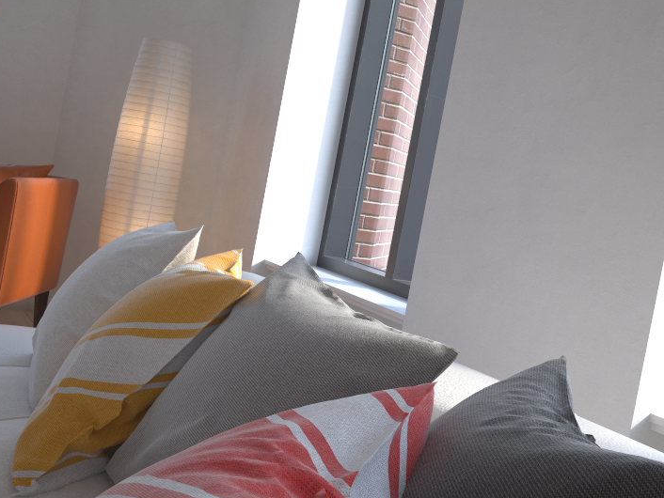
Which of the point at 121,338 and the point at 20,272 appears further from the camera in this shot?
the point at 20,272

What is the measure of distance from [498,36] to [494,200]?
20.8 inches

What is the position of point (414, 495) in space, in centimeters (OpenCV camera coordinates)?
(7, 21, 73)

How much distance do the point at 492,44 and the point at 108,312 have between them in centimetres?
156

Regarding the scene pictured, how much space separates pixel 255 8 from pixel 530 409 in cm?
382

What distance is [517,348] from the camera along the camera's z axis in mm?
2332

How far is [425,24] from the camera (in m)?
3.77

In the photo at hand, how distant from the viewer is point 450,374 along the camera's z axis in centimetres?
137

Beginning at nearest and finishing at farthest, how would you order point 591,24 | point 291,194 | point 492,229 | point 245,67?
point 591,24 < point 492,229 < point 291,194 < point 245,67

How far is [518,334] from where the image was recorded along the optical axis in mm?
2335

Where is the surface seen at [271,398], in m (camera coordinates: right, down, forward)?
(-0.08, 0.21, 1.17)

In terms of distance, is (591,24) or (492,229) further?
(492,229)

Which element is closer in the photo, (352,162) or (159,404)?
(159,404)

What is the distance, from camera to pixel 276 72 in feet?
13.1

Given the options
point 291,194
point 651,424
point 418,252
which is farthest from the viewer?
point 291,194

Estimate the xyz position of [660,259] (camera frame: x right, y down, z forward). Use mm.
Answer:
(780, 26, 1943)

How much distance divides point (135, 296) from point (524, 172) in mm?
1277

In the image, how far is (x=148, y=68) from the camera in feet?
13.3

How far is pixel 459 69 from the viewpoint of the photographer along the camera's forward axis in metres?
2.73

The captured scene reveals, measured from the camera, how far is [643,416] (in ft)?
6.50

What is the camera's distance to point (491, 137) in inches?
100

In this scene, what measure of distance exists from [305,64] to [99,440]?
2.77 meters

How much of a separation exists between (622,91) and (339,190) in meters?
2.08
